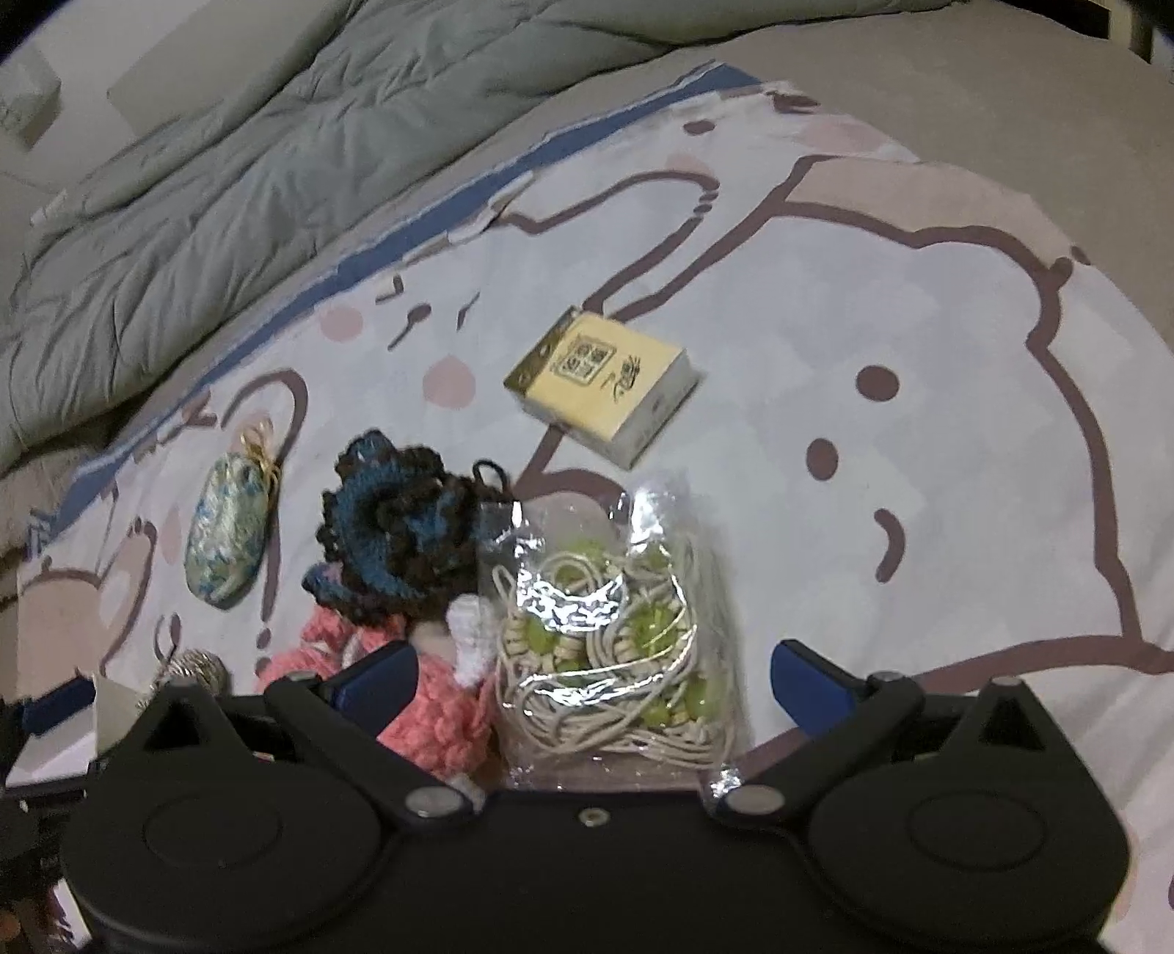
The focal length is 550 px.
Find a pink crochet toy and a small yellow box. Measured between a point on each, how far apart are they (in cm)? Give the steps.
Pink crochet toy: pixel (442, 730), depth: about 16.3 cm
Small yellow box: pixel (596, 379), depth: about 22.2 cm
Offset in the image plane: about 13.5 cm
Depth offset = 22.2 - 16.3 = 5.9 cm
Straight-line distance = sqrt(offset in the image plane^2 + depth offset^2) = sqrt(13.5^2 + 5.9^2) = 14.7 cm
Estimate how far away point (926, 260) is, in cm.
21.6
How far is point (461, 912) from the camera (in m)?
0.04
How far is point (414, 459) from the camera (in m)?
0.21
